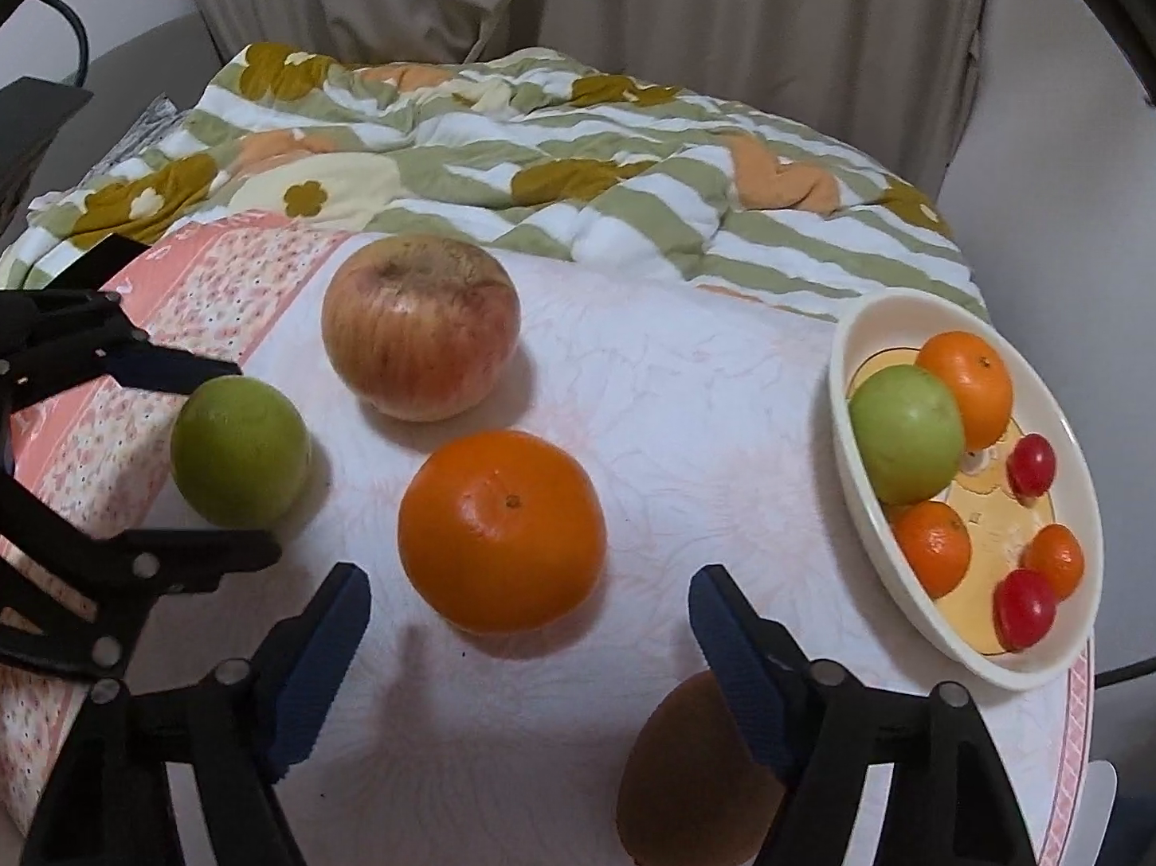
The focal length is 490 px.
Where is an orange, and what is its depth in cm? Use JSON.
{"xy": [504, 540], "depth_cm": 11.7}
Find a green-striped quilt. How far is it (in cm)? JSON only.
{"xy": [530, 151], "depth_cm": 64.4}
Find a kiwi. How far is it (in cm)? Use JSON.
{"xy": [699, 805], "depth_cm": 8.8}
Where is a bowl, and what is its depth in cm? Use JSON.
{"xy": [884, 320], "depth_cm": 18.9}
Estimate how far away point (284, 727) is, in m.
0.064
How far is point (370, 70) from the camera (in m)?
0.767
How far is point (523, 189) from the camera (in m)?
0.586
